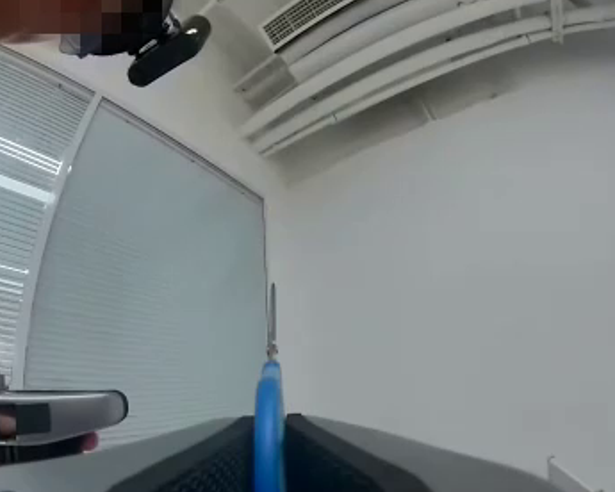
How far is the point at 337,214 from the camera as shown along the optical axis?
1703 mm

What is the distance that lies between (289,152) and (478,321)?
69.96 inches

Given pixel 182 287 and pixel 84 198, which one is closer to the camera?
pixel 84 198

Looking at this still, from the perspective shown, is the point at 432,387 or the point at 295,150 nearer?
the point at 432,387

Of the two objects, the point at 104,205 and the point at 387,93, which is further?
the point at 387,93

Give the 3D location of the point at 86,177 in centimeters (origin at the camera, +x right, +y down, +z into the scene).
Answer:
(-76.8, -27.2, 77.0)

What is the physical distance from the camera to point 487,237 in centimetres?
119.6

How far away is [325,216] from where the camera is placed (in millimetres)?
1751

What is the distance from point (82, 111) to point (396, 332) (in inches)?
66.17

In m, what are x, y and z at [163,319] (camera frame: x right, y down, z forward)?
(-0.526, 0.263, 0.871)

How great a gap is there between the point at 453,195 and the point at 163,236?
1.40 m

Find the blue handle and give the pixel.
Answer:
(268, 457)

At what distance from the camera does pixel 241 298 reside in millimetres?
1276

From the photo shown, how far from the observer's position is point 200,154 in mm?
1284

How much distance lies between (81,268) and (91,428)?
2.596 feet

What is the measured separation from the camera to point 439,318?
46.59 inches

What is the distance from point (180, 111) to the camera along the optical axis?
128.6 cm

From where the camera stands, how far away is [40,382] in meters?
0.46
